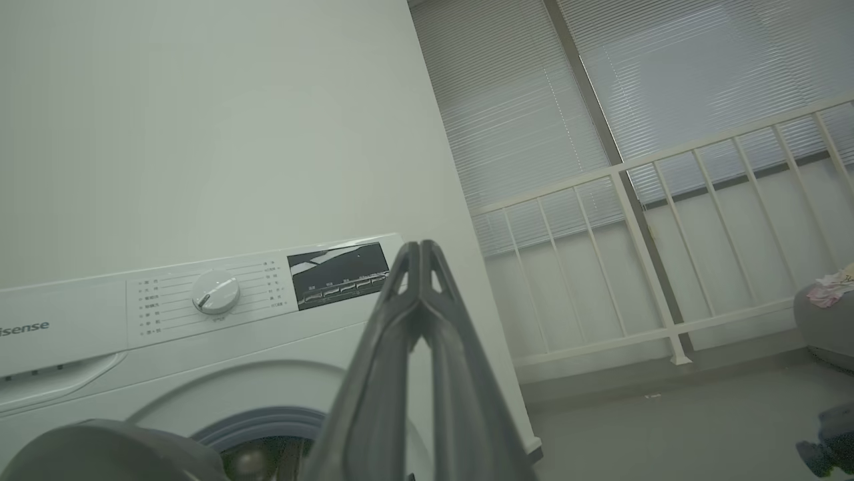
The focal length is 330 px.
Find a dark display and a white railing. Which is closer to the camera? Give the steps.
Dark display: pixel (338, 272), depth ≈ 50.9 cm
White railing: pixel (666, 200), depth ≈ 146.6 cm
Compare the depths: 50.9 < 146.6
Closer to the camera: dark display
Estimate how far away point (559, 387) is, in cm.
167.9
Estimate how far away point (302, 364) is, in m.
0.453
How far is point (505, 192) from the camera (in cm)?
168.0
